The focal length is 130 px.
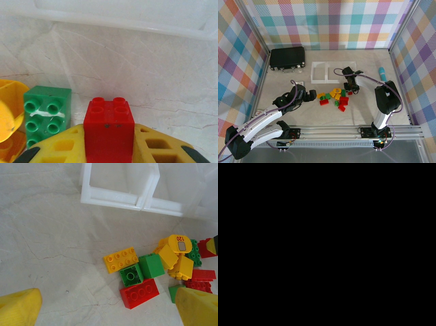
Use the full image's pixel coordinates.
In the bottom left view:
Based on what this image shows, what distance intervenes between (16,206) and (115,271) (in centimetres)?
19.7

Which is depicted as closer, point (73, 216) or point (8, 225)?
point (8, 225)

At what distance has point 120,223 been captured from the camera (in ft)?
0.903

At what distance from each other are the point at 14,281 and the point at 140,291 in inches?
7.68

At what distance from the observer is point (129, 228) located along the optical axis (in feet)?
0.920

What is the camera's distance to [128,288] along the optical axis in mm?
221

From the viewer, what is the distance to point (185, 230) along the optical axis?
0.335 meters

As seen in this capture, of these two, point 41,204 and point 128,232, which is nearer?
point 41,204

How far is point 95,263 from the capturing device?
237 mm

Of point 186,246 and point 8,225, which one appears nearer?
point 8,225

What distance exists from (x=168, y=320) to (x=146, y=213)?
0.227 meters

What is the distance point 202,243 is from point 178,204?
0.107 metres

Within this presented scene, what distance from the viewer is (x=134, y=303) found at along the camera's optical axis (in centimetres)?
21.8

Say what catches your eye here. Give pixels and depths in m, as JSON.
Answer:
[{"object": "long red brick", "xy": [139, 292], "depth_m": 0.226}, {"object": "yellow two-by-four brick", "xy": [121, 260], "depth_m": 0.243}]

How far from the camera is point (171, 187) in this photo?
33.9cm

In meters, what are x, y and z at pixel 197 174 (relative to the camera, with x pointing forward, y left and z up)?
(0.274, -0.188, 0.145)

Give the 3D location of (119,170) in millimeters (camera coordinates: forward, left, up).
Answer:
(312, -29, 176)

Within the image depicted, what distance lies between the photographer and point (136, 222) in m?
0.291
